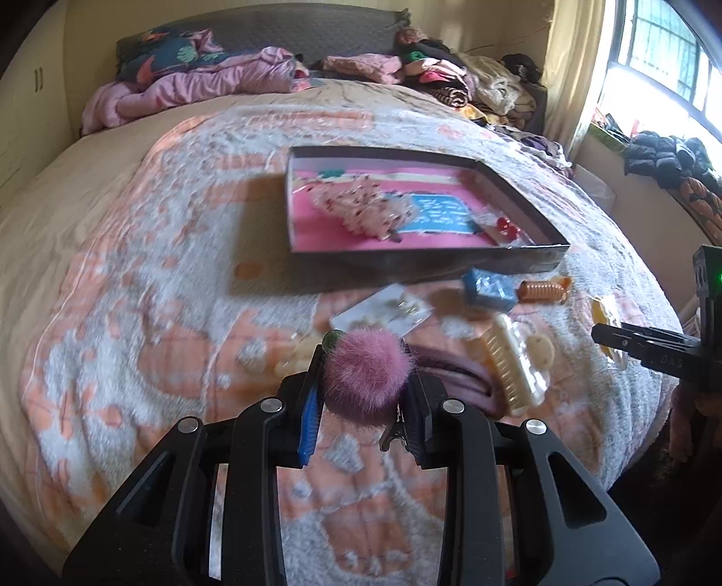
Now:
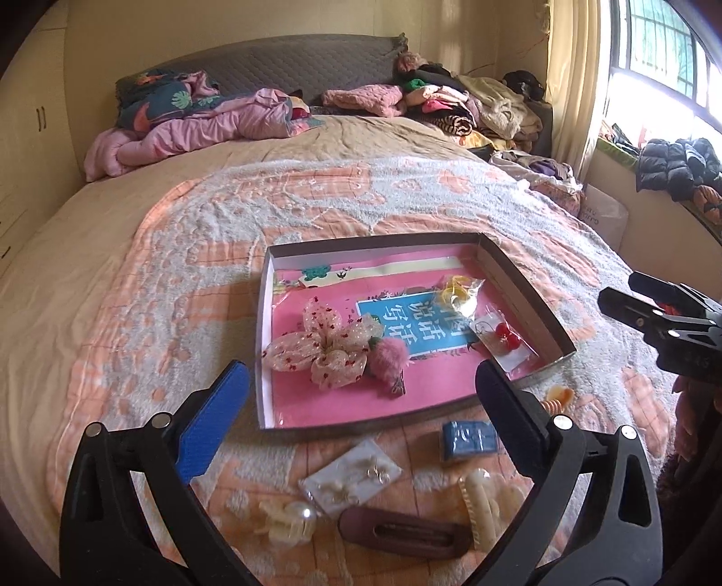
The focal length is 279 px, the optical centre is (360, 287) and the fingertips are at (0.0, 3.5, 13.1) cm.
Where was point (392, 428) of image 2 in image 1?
[413, 282]
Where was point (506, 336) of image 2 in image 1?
[506, 227]
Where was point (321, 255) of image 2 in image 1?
[337, 160]
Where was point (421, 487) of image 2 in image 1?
[450, 333]
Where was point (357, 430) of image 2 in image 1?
[382, 271]
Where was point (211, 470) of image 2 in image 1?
[225, 320]
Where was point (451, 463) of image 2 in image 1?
[474, 316]
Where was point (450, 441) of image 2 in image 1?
[472, 284]
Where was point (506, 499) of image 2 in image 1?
[534, 350]
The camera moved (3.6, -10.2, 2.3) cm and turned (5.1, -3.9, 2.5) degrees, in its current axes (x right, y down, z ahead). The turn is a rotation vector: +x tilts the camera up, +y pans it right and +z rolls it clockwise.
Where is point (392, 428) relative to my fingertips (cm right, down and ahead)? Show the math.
In image 1: (413, 282)
Lens distortion: too large to triangulate
Depth ≈ 19.9 cm
Right of the camera ≈ 2.6 cm
Down from the camera ≈ 11.1 cm
From the fingertips = (right, down, depth) - fingertips = (2.6, 11.1, 19.9) - (0.0, 3.5, 13.1) = (2.6, 7.6, 6.8) cm
If I closed now, would that point be between the fingertips? no
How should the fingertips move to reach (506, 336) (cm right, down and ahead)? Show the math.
In image 1: (506, 227)
Lens distortion: too large to triangulate
Depth ≈ 25.6 cm
Right of the camera ≈ 15.0 cm
Down from the camera ≈ 5.1 cm
From the fingertips = (right, down, depth) - fingertips = (15.0, 5.1, 25.6) - (0.0, 3.5, 13.1) = (15.0, 1.6, 12.5) cm
If I closed now, would that point be between the fingertips? no
